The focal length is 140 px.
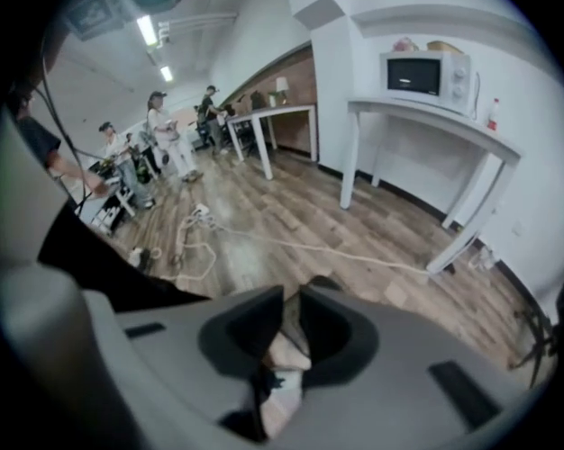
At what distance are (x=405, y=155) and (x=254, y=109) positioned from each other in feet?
8.520

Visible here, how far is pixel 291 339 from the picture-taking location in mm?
498

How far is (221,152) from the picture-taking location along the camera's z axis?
299.9cm

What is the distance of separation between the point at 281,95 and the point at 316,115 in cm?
61.2

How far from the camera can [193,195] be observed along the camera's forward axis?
5.316 feet

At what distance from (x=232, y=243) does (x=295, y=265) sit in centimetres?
47.5

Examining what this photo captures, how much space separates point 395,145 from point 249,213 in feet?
4.470

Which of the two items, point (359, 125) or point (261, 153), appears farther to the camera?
point (261, 153)

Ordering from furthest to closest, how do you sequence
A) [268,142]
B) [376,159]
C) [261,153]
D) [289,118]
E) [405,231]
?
[268,142], [289,118], [261,153], [376,159], [405,231]

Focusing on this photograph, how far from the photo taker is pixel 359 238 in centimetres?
79.1

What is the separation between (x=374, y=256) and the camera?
68.9 cm

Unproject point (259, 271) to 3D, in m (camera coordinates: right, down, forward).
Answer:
(-0.129, 0.270, 0.760)

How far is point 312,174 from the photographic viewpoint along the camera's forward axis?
1.469 meters

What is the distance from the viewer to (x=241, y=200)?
1318 mm

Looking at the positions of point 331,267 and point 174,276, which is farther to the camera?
point 174,276

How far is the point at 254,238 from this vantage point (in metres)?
0.938

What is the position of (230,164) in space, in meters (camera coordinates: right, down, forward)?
(-0.946, -1.094, 2.234)

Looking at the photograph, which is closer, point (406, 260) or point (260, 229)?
point (406, 260)

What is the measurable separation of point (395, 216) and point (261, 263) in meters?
1.038

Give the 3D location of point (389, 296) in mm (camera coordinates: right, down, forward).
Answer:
(535, 368, 522)

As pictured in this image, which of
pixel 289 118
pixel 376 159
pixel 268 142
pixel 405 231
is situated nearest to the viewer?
pixel 405 231

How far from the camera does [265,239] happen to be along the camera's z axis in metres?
0.919

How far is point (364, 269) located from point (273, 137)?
2.612m
